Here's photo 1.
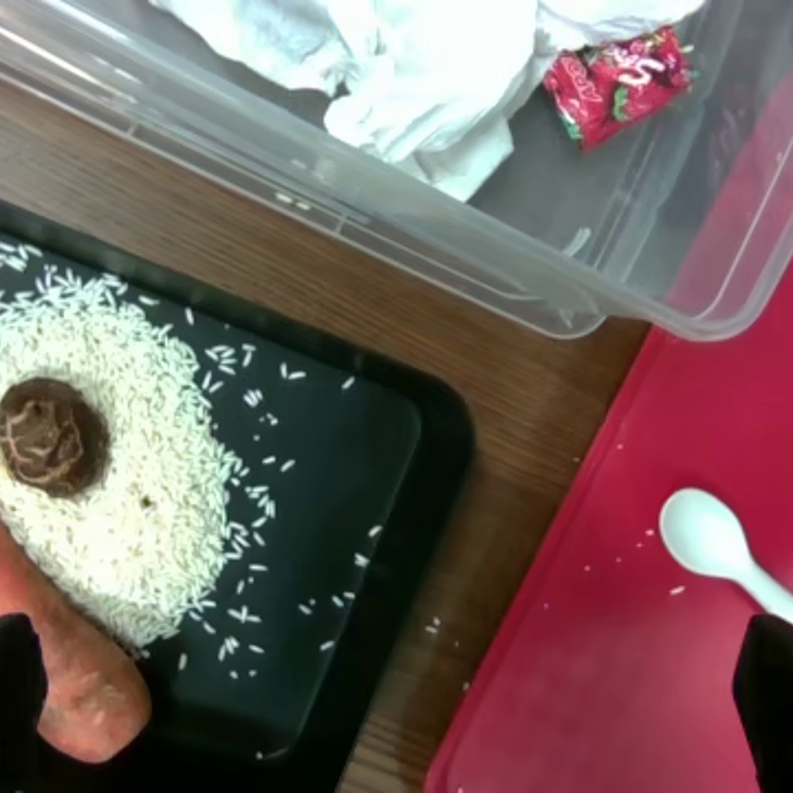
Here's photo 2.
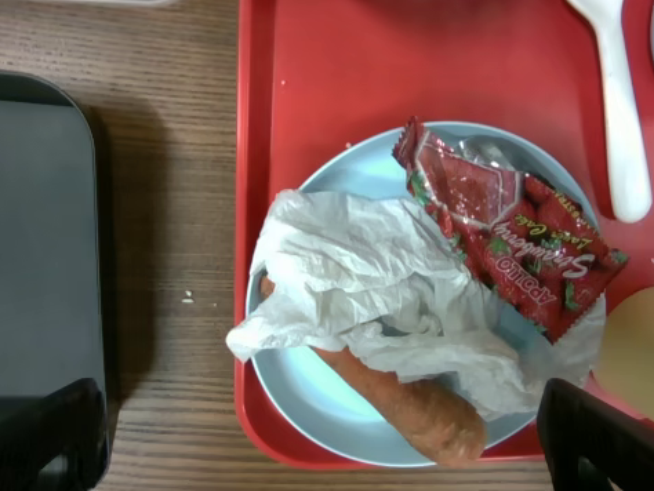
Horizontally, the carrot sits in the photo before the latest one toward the left.
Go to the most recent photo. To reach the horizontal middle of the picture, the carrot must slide left.
